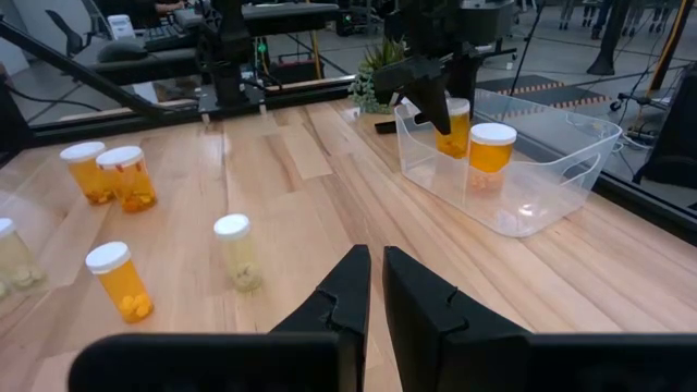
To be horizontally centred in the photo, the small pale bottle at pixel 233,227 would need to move right.
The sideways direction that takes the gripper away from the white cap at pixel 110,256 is right.
